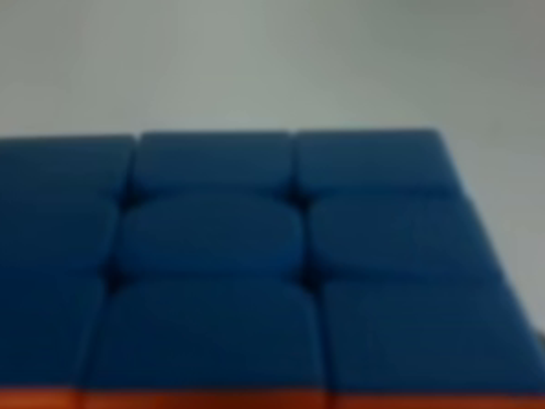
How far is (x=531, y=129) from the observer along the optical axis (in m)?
0.37

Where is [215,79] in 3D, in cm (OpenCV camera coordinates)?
(-1.9, -4.2, 37.3)

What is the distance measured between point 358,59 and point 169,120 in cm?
6.6

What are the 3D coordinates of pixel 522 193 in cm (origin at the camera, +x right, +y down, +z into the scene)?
(8.1, -0.4, 36.3)

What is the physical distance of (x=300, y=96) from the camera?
14.62 inches

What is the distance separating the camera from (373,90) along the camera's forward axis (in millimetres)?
371

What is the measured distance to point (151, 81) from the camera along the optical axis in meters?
0.37

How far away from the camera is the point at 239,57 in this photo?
37.5 centimetres

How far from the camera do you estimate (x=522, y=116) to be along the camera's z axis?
368mm

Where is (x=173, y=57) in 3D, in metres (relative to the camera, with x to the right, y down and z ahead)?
(-0.033, -0.049, 0.375)

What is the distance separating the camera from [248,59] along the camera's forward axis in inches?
14.74

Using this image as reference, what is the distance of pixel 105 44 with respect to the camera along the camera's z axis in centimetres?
37.7

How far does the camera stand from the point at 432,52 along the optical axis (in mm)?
373
